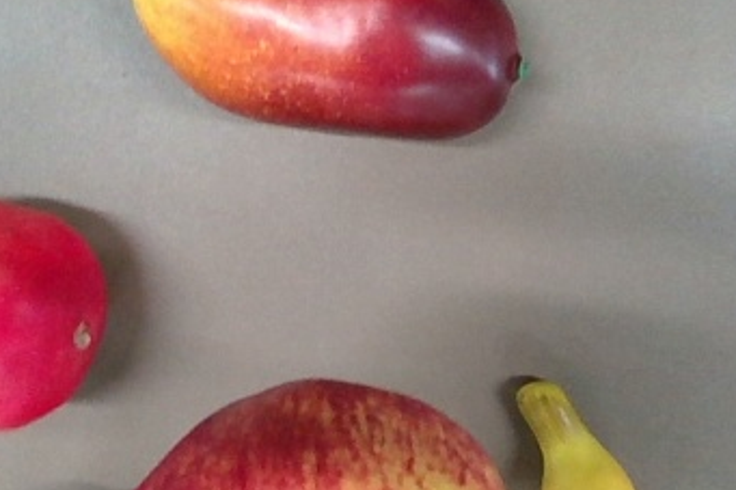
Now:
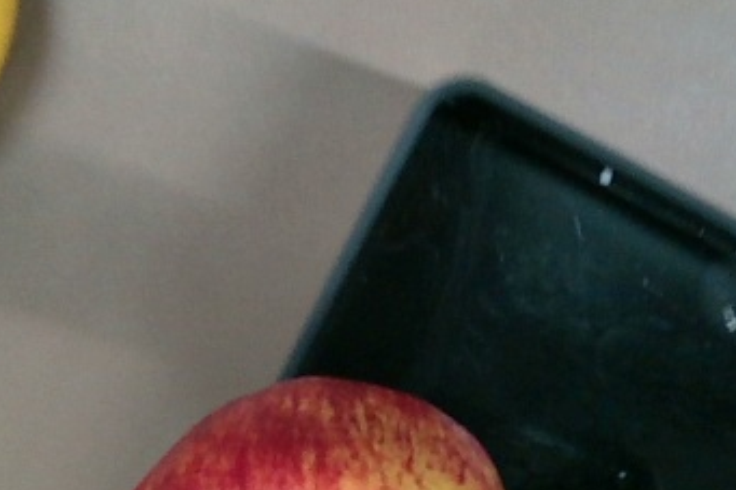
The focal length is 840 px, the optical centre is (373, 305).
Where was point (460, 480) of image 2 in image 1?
moved
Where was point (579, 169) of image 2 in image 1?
out of view
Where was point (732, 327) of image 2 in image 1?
out of view
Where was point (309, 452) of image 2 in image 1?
moved
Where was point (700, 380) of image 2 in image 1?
out of view
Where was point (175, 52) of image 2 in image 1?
out of view
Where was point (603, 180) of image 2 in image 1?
out of view
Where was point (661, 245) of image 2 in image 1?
out of view
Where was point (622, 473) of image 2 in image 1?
out of view
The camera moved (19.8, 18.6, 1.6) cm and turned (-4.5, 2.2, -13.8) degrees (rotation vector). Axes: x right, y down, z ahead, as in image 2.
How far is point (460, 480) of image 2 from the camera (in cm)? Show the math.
In image 1: it moved, so can't triangulate
Estimated depth ≈ 12.7 cm
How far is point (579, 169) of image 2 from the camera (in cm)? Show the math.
In image 1: out of view, so can't triangulate
Estimated depth ≈ 33.0 cm
